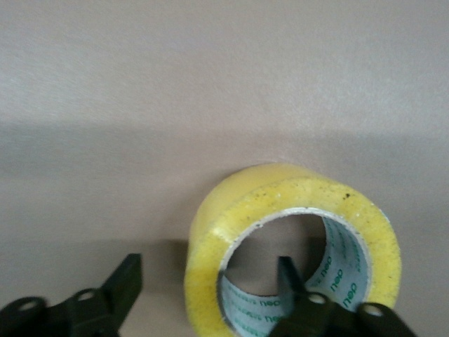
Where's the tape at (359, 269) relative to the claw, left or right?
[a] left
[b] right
b
